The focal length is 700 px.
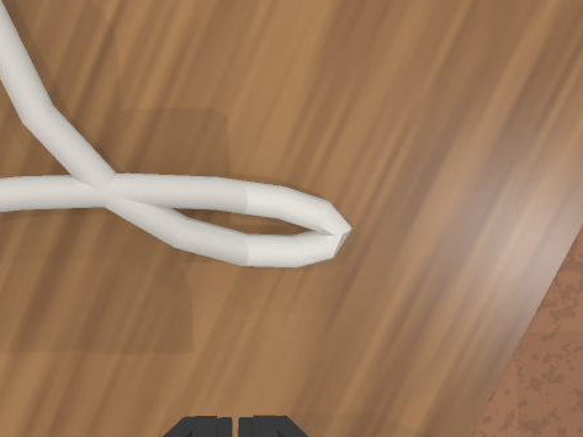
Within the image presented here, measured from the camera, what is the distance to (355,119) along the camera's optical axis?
0.399ft

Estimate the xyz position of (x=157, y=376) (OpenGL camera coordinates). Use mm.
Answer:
(-25, -29, -130)

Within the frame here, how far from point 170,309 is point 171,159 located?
27 millimetres

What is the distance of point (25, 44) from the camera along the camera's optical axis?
113 mm

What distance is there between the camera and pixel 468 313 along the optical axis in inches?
5.22

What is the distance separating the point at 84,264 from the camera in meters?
0.123

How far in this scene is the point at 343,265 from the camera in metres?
0.128

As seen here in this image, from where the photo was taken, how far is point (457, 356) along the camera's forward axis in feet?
0.442

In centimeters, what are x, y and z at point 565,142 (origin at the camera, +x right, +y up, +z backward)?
(4.9, 1.4, -12.6)

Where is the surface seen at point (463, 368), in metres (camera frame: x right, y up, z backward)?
(0.032, -0.028, -0.135)

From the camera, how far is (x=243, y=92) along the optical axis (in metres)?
0.119

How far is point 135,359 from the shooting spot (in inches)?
5.07

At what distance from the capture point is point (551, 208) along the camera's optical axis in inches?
5.08
